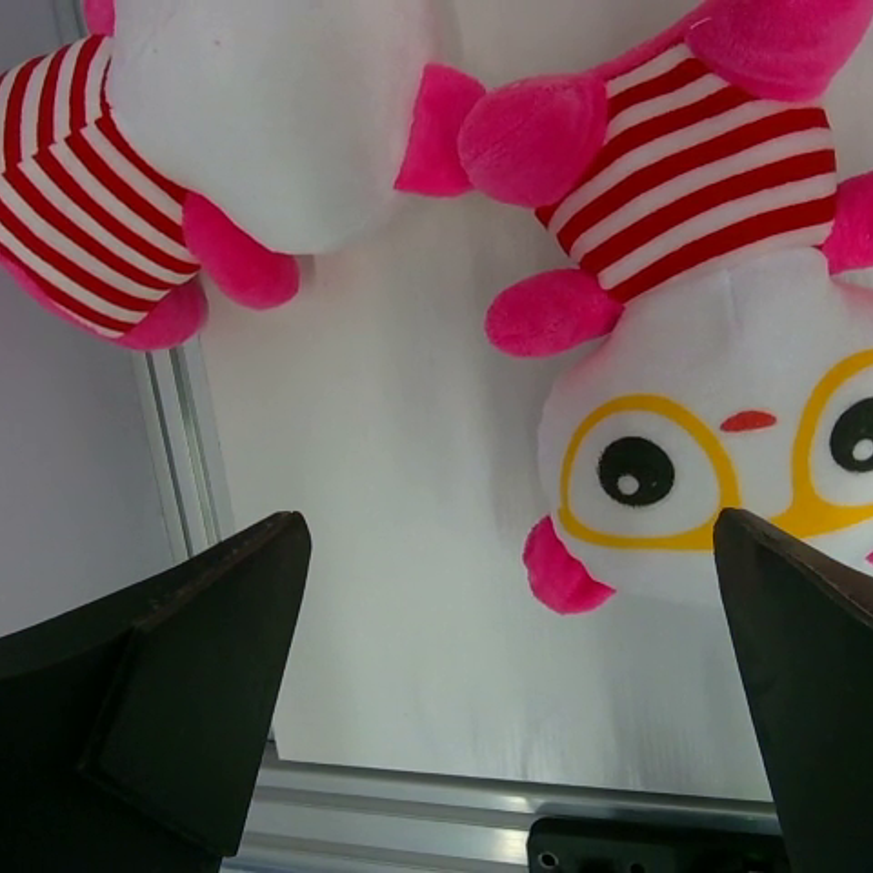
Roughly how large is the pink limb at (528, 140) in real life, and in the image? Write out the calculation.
Physical size: about 4.0 cm
Edges: (459, 140), (604, 140)
Size in pixels = 604 - 459 = 145 px
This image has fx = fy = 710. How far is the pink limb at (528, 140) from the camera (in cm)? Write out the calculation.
Distance = focal length * physical size / size in pixels = 710 * 4.0 / 145 = 19.6 cm
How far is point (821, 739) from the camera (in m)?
0.098
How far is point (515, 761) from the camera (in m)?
0.326
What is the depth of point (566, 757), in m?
0.319
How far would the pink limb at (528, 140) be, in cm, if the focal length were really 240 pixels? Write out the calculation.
Distance = focal length * physical size / size in pixels = 240 * 4.0 / 145 = 6.6 cm
